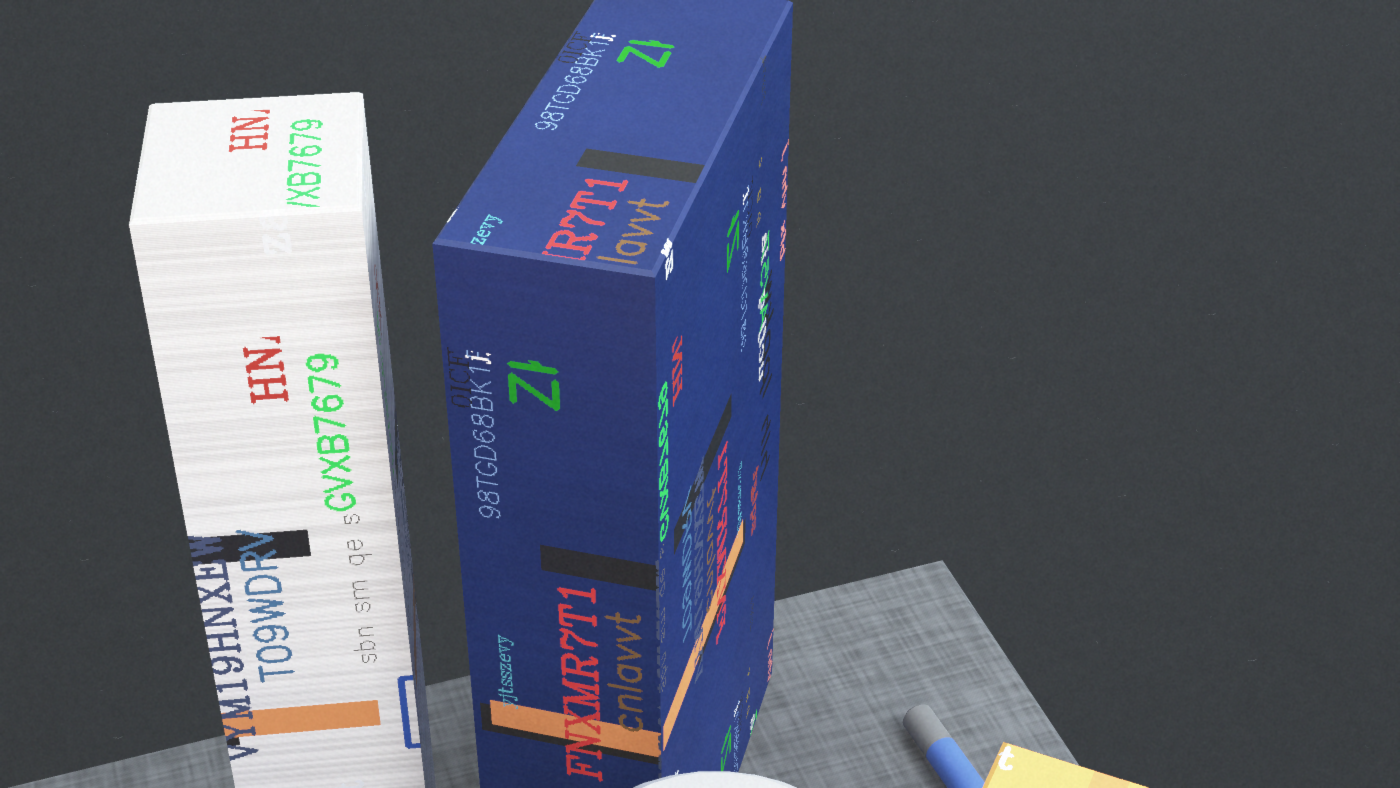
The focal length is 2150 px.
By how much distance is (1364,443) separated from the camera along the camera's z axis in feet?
6.855

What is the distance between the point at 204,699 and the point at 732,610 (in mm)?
1417

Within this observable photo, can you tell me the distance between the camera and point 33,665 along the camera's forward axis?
6.045 ft

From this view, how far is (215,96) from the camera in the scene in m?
2.626

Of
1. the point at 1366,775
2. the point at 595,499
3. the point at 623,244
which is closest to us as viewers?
the point at 623,244

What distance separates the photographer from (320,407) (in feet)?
1.283

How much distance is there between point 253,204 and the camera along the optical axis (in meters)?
0.367

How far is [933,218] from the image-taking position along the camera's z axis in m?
2.410

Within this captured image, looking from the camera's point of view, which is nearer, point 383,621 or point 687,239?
point 687,239

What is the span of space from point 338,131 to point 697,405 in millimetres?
83

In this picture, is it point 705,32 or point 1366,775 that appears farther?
point 1366,775

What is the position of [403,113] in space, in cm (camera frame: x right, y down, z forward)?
(-35.8, -33.9, 259.4)

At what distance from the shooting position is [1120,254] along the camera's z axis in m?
2.353

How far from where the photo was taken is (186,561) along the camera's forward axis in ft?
6.395

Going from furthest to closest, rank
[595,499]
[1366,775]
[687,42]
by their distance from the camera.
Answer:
[1366,775] > [687,42] > [595,499]

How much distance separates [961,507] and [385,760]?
159.5 centimetres

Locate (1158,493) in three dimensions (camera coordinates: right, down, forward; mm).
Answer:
(433, 94, 2029)

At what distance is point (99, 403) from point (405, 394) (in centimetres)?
30.3

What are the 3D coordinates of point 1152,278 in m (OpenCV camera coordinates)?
(0.488, -0.125, 2.316)

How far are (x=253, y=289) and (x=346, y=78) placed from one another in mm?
2347

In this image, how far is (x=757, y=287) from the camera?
0.444 meters

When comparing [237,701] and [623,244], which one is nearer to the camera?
[623,244]

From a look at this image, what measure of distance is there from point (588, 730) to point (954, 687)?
0.147 m
